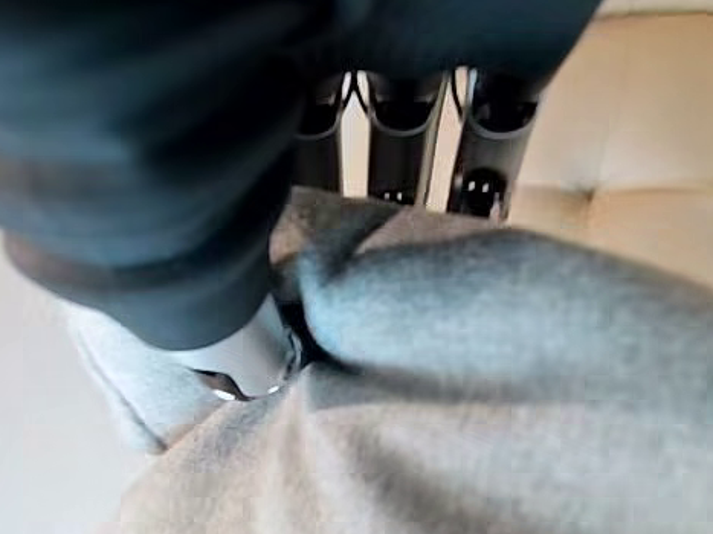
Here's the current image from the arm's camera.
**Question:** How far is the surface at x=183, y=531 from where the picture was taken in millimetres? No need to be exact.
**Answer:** Somewhere near 99 millimeters.

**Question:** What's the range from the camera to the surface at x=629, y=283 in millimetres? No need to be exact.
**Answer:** Maybe 96 millimeters.

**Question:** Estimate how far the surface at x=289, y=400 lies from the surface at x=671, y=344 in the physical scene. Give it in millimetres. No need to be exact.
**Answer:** Roughly 74 millimeters.

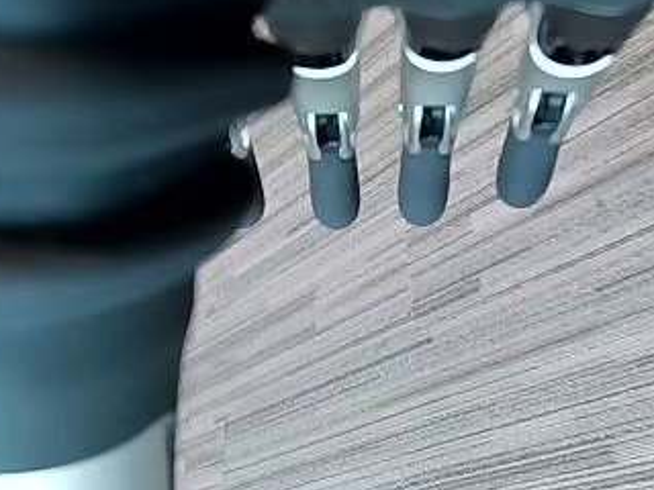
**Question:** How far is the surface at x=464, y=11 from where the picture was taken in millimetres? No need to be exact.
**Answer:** Somewhere near 82 millimeters.

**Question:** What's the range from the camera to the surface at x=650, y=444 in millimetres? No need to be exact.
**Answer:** Maybe 646 millimeters.

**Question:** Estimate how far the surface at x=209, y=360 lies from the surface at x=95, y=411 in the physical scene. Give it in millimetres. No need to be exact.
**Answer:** Roughly 1210 millimeters.

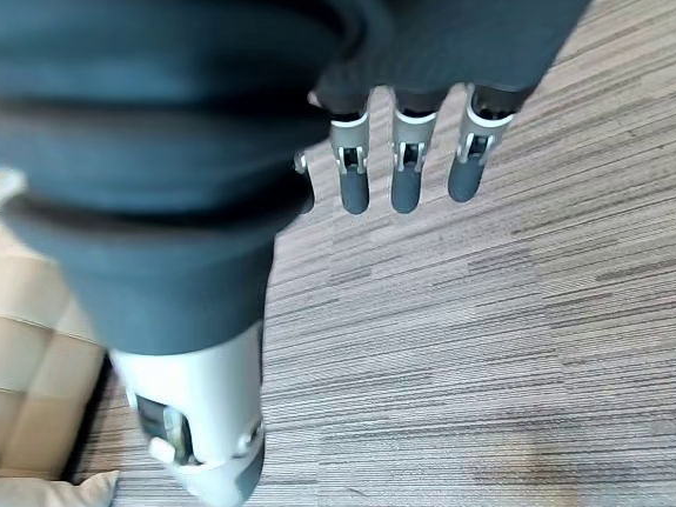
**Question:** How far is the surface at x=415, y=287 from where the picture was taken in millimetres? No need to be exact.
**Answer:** Somewhere near 777 millimeters.

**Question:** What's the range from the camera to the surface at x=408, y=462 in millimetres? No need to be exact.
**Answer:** Maybe 614 millimeters.

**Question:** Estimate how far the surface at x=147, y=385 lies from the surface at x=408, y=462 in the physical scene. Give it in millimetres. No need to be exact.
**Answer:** Roughly 657 millimeters.

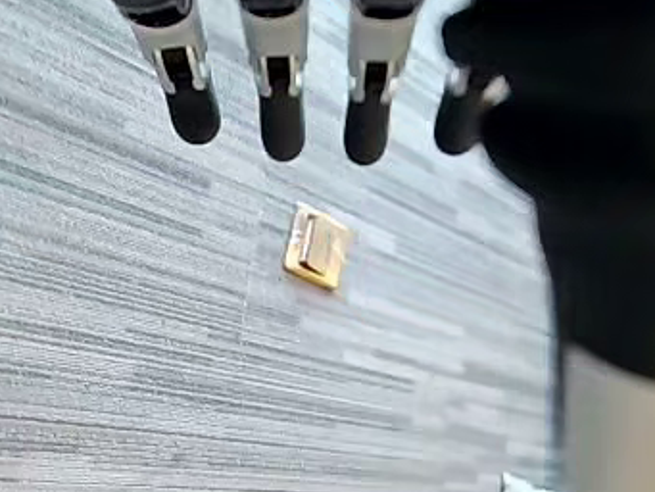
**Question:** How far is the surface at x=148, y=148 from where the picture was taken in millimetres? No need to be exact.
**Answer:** Somewhere near 771 millimeters.

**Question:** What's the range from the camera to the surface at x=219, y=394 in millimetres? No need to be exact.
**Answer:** Maybe 787 millimeters.

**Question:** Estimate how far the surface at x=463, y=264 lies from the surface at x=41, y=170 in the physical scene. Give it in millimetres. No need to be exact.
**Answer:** Roughly 759 millimeters.

